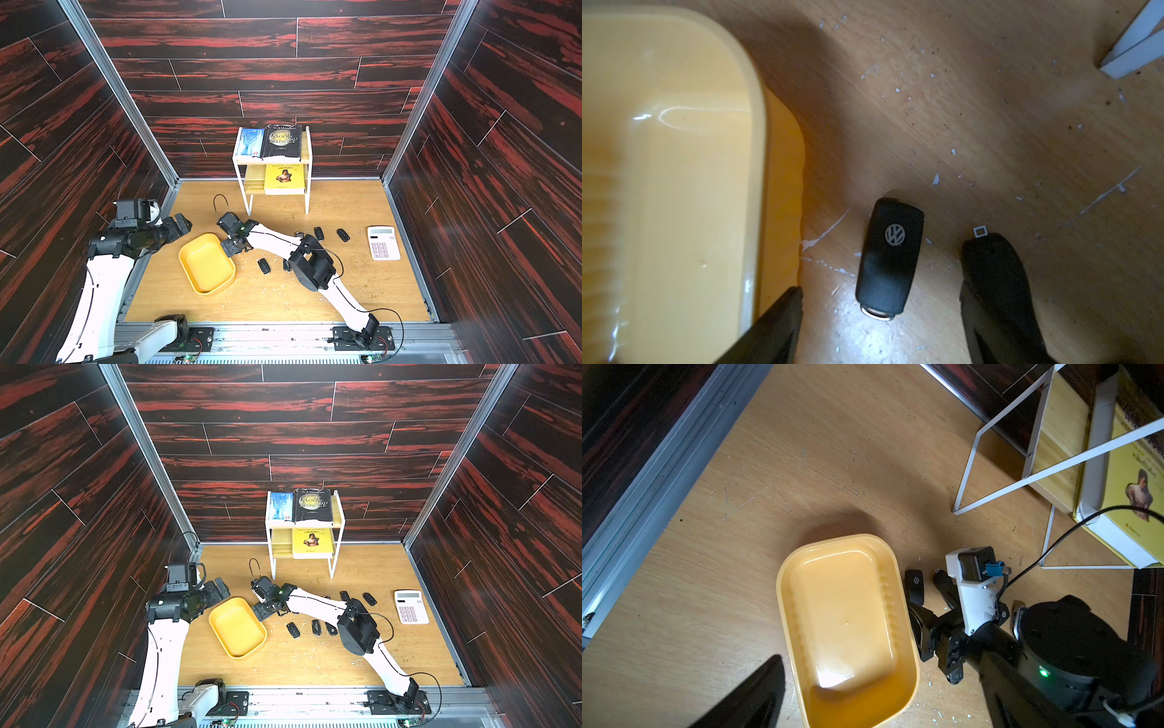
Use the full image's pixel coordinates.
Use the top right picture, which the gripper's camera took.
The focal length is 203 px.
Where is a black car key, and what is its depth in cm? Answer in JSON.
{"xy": [892, 251], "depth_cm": 12.0}
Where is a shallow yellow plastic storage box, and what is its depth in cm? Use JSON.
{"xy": [756, 125], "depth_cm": 8.1}
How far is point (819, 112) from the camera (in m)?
0.144
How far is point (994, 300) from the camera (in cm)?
11.1
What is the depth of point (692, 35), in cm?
9.4
